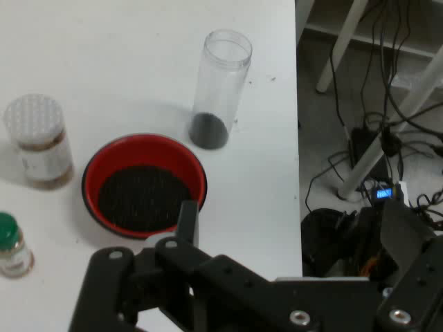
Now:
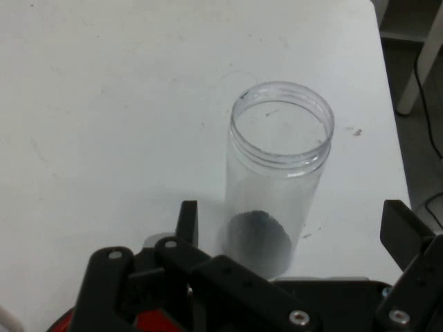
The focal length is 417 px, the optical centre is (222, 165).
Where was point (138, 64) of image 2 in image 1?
[133, 21]
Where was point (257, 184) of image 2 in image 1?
[215, 77]
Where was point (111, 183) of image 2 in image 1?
[119, 93]
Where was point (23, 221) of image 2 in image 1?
[64, 109]
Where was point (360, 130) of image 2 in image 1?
[275, 78]
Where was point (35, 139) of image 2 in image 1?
[66, 62]
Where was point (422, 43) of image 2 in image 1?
[336, 36]
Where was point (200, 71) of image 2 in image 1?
[175, 31]
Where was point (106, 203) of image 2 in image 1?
[116, 103]
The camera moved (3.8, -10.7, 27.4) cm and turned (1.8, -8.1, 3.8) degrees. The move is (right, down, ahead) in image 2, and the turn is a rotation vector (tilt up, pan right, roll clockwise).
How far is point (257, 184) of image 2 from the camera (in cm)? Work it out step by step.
In image 1: (215, 77)
Lens distortion: small
With the camera's turn undone = (215, 77) rotated by (-1.8, 8.1, -3.8) degrees = (269, 89)
Shift in y = 89 - 184 = -95 px
Pixels from centre = 89 - 165 = -76 px
Depth = (focal length * move down - pixels from centre * move ahead) / shift = (417 * (-10.7) - (-76) * 27.4) / (-95) = (-4461.9 - (-2082.4)) / (-95) = -2379.5 / (-95) = 25.0 cm
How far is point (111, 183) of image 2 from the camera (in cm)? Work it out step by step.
In image 1: (119, 93)
Lens distortion: small
With the camera's turn undone = (119, 93) rotated by (-1.8, 8.1, -3.8) degrees = (176, 113)
Shift in y = 113 - 183 = -70 px
Pixels from centre = 113 - 165 = -52 px
Depth = (focal length * move down - pixels from centre * move ahead) / shift = (417 * (-10.7) - (-52) * 27.4) / (-70) = (-4461.9 - (-1424.8)) / (-70) = -3037.1 / (-70) = 43.4 cm
